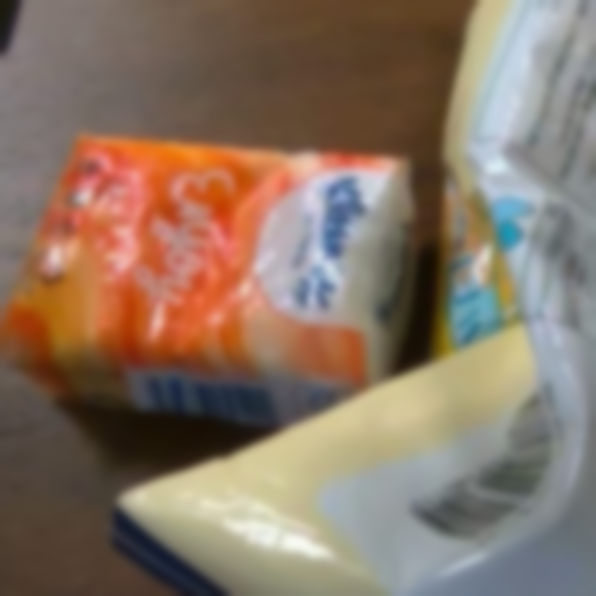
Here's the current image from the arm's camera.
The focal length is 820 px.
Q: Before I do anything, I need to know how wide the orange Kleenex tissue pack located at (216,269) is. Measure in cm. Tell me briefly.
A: That'd be about 7.5cm.
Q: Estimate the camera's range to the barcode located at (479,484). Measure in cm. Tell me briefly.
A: 11.0cm.
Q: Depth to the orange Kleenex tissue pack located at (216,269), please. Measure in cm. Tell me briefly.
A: Roughly 15.7cm.
